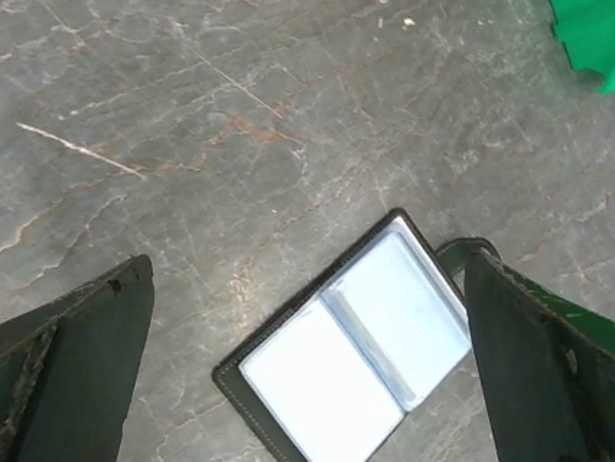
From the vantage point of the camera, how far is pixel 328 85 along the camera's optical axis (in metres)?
0.356

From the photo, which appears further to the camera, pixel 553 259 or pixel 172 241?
pixel 553 259

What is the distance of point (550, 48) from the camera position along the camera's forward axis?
438mm

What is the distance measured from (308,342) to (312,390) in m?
0.027

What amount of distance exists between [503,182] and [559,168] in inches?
2.33

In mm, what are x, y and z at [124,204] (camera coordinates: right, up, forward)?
(-98, 14, 303)

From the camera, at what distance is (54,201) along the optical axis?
11.39 inches

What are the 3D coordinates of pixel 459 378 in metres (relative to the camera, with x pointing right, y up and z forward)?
(0.102, -0.099, 0.383)

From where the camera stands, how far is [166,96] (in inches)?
12.40

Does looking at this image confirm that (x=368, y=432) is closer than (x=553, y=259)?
Yes

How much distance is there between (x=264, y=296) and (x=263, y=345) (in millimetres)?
28

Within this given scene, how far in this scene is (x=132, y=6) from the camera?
0.310 metres

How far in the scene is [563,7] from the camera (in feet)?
1.410

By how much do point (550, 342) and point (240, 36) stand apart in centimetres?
28.7

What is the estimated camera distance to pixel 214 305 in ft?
1.048

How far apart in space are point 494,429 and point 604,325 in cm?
4.3

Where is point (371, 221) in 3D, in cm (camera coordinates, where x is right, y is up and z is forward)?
(4.1, 0.6, 36.3)

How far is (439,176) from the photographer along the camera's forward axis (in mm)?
386

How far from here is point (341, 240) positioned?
35.3cm

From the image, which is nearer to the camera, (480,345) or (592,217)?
(480,345)

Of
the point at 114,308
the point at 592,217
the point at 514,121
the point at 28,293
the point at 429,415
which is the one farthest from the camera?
the point at 592,217

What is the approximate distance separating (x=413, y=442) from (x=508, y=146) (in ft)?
0.715

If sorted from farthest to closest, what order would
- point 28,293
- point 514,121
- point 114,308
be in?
point 514,121
point 28,293
point 114,308
